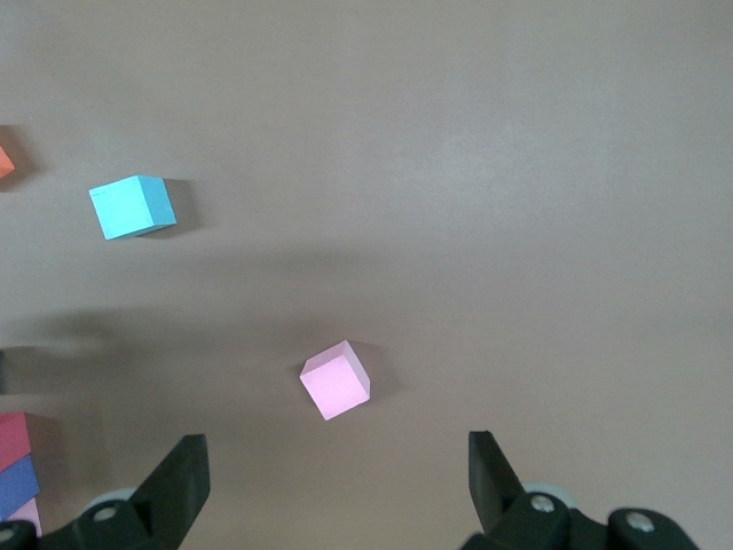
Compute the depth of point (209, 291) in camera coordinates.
About 0.569 metres from the camera.
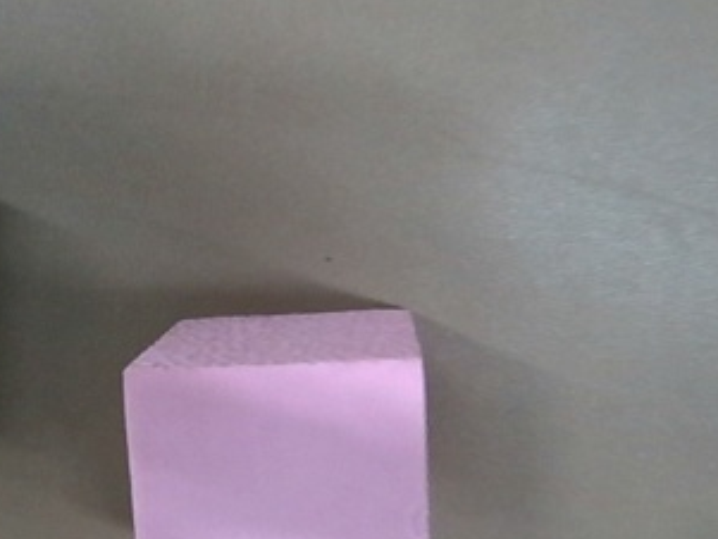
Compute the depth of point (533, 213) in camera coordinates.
About 0.240 metres from the camera.
